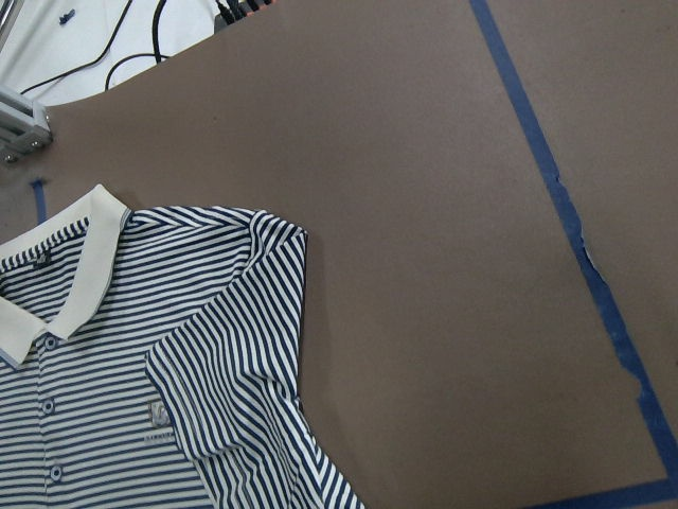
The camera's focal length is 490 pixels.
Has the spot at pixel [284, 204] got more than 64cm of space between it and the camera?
No
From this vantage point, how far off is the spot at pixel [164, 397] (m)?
0.35m
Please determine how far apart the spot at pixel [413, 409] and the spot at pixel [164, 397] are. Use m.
0.18m
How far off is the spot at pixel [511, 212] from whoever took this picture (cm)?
30cm
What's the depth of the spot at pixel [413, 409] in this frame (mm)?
296mm
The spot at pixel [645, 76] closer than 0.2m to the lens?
No
